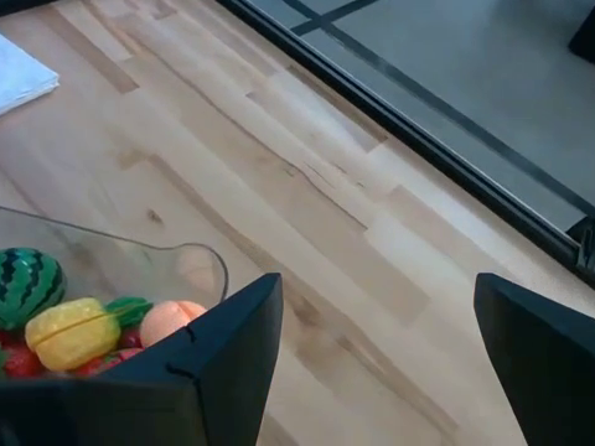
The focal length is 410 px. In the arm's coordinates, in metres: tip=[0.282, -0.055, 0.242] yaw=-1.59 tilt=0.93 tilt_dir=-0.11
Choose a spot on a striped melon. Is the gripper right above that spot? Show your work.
Striped melon: at (13, 280)
Where the gripper would land: (323, 414)
Error right in the picture ≈ -0.226 m
Error up in the picture ≈ 0.072 m
Picture right, in the arm's axes = (cos(yaw), sin(yaw)) = (cos(-1.59), sin(-1.59)) = (-0.019, -1.000)
Picture up, in the arm's axes = (-sin(yaw), cos(yaw)) = (1.000, -0.019)
Move = error right × picture right + error up × picture up = -0.226 × (-0.019, -1.000) + 0.072 × (1.000, -0.019) = (0.076, 0.225) m
Target = tip + move = (0.282, -0.055) + (0.076, 0.225) = (0.358, 0.170) m
Length of the move = √(0.076² + 0.225²) = 0.237 m
Lined up (within 0.02 m)? 0.237 ≥ 0.02, so no
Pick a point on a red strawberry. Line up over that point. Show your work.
Red strawberry: at (132, 338)
Where the gripper would land: (323, 414)
Error right in the picture ≈ -0.150 m
Error up in the picture ≈ 0.045 m
Picture right, in the arm's axes = (cos(yaw), sin(yaw)) = (cos(-1.59), sin(-1.59)) = (-0.019, -1.000)
Picture up, in the arm's axes = (-sin(yaw), cos(yaw)) = (1.000, -0.019)
Move = error right × picture right + error up × picture up = -0.150 × (-0.019, -1.000) + 0.045 × (1.000, -0.019) = (0.048, 0.149) m
Target = tip + move = (0.282, -0.055) + (0.048, 0.149) = (0.330, 0.094) m
Length of the move = √(0.048² + 0.149²) = 0.157 m
Lined up before the move (within 0.02 m)? 0.157 ≥ 0.02, so no
